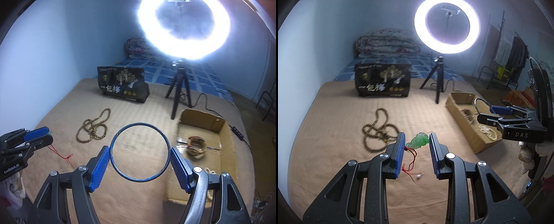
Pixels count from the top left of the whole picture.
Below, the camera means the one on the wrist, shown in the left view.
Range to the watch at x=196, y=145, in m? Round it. Approximately 0.27 m.
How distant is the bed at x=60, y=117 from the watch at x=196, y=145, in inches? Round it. Estimated: 22 in.
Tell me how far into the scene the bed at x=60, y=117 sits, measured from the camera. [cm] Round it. 39 cm, roughly.
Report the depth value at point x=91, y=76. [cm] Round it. It's roughly 70 cm from the lens.
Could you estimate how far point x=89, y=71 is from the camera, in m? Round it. 0.66 m or so.
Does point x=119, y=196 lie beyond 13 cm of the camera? yes
